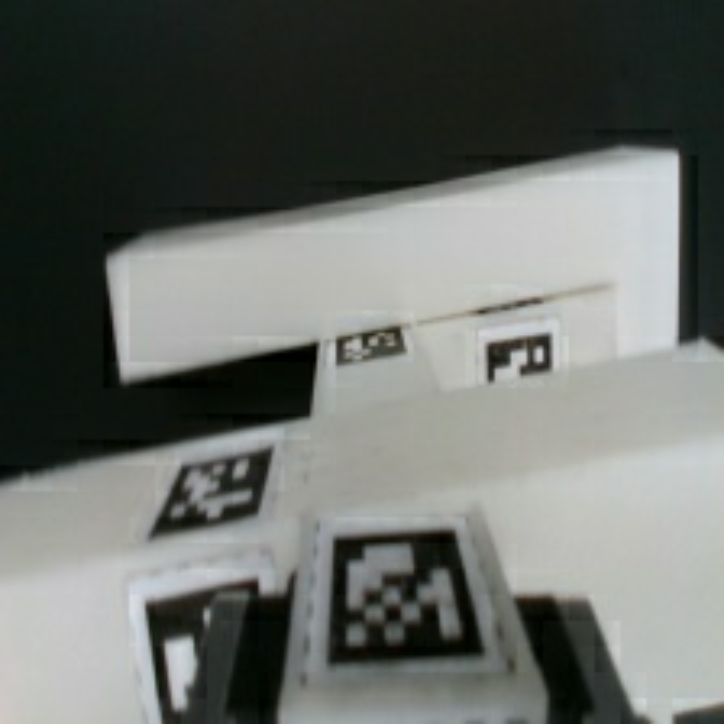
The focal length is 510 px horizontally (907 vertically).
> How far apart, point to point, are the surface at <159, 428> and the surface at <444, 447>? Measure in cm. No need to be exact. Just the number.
12
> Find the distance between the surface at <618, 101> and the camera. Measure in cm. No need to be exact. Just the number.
18
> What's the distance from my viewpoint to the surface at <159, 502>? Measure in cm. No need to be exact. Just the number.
10
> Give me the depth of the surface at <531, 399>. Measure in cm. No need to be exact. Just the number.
11
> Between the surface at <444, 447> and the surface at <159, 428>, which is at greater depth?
surface at <159, 428>
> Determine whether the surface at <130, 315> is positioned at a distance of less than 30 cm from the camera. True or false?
True.
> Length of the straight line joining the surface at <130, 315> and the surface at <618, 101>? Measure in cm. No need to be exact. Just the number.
16
